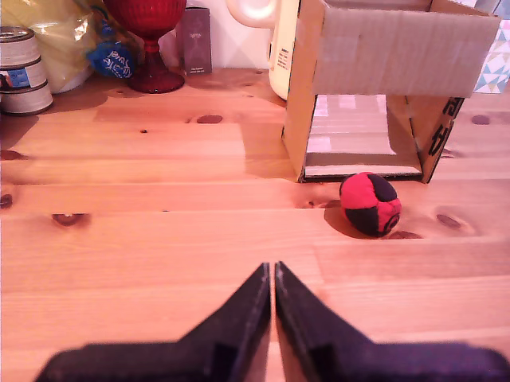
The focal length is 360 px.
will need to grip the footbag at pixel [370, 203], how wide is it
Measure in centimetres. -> I'd put it at 6.1 cm.
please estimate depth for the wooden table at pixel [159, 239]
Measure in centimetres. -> Estimated at 32.0 cm.
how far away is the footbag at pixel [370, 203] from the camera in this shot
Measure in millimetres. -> Maybe 320 mm.
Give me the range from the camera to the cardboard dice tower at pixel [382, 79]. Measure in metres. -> Looks like 0.330 m.
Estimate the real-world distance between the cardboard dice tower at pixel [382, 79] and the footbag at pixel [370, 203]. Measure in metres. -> It comes to 0.115 m.
